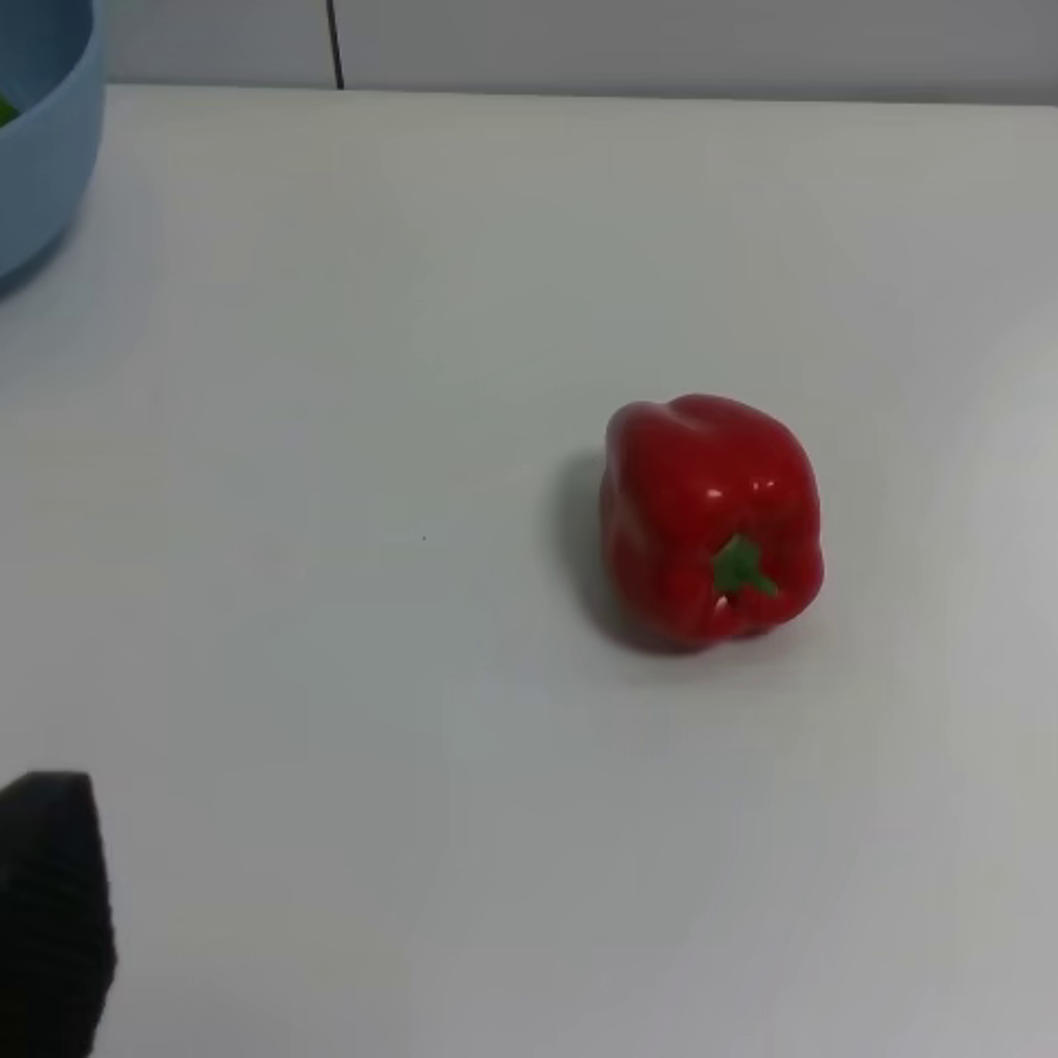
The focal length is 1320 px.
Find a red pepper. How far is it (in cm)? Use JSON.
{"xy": [710, 508], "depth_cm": 41.9}
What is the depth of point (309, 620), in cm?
45.8
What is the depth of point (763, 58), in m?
0.635
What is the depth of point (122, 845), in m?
0.404
